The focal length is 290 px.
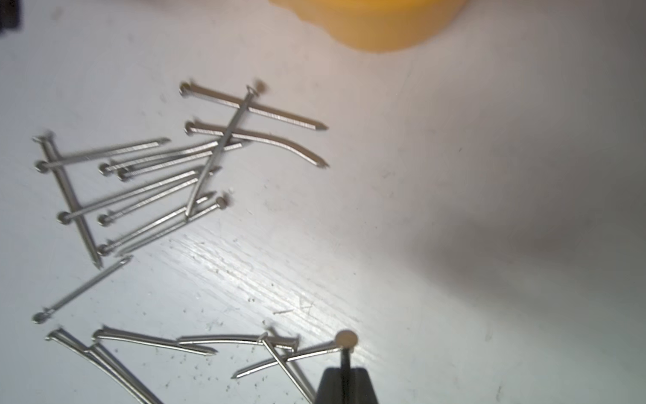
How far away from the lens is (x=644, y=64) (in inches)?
4.70

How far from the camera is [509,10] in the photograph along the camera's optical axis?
0.128 m

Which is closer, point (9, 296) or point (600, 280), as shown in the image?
point (600, 280)

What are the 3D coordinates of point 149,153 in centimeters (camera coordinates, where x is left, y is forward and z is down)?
(9.3, 16.5, -2.4)

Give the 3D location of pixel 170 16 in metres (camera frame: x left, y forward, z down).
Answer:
(0.076, 0.156, -0.086)

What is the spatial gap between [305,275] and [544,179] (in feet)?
0.415

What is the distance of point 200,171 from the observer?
160 mm

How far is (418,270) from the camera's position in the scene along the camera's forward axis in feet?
0.474

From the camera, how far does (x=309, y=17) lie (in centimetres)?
14.2

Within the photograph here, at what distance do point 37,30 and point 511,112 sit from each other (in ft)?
0.811

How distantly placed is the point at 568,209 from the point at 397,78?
10.1 centimetres

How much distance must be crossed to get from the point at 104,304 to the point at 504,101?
0.243m

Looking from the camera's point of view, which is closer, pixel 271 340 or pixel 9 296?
pixel 271 340

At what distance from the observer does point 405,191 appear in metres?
0.142

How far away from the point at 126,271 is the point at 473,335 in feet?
0.648

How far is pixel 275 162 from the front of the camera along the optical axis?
0.153m

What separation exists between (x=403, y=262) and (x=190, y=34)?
0.502 feet

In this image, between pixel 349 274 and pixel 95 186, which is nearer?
pixel 349 274

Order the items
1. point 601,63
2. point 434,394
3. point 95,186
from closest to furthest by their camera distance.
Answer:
1. point 601,63
2. point 434,394
3. point 95,186

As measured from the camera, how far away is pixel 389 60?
0.139 meters

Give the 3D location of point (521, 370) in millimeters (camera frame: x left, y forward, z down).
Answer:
(-104, 139, 83)

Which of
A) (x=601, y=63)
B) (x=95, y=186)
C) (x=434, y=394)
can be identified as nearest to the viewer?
(x=601, y=63)

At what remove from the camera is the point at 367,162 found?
145 millimetres
